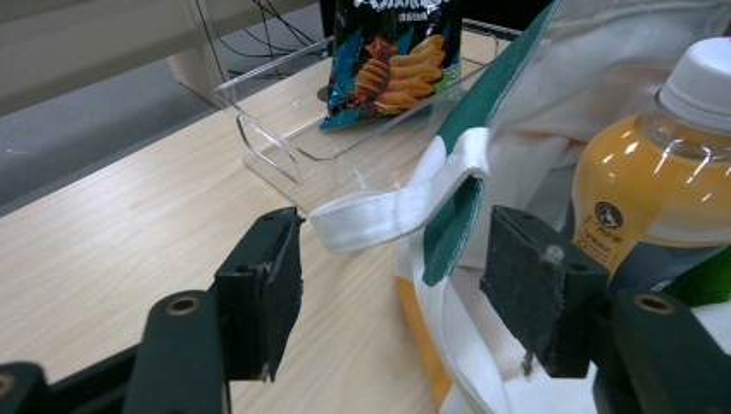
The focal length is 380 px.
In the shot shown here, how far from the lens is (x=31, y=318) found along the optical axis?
260mm

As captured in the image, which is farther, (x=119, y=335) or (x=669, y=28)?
(x=119, y=335)

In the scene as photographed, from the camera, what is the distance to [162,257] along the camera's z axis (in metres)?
0.291

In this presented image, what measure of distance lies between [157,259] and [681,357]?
1.038ft

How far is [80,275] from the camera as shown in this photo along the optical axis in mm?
284

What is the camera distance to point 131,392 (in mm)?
48

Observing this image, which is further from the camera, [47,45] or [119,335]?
[47,45]

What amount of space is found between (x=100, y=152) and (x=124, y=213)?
153.2cm

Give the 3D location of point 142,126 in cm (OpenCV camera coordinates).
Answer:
(-100.3, -36.3, 167.0)

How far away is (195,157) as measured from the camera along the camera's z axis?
381mm

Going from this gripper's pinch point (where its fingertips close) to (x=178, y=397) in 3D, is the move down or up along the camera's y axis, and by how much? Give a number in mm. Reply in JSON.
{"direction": "down", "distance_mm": 17}

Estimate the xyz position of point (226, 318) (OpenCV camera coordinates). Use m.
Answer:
(-0.026, 0.020, 0.069)

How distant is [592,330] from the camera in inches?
2.66

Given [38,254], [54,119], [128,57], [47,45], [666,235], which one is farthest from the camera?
[54,119]

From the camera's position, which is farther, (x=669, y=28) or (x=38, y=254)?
(x=38, y=254)

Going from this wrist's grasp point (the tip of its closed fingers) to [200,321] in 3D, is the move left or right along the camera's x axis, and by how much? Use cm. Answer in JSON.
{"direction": "left", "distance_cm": 3.7}

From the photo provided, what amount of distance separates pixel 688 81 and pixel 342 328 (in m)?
0.206

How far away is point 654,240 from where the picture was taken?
133mm

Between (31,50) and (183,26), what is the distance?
46.6cm

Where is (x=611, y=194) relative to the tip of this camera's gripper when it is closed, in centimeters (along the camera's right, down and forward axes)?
(8.2, -1.2, 2.5)

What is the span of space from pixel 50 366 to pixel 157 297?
6.9 cm

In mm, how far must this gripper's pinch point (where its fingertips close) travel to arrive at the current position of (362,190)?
185

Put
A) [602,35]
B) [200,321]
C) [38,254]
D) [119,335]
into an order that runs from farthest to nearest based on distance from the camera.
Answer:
[38,254]
[119,335]
[602,35]
[200,321]

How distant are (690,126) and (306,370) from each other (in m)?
0.213

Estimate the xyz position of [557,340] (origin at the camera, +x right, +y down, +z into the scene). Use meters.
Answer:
(0.036, 0.025, 0.070)

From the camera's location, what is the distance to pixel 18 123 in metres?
1.751

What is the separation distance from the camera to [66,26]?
1.135 m
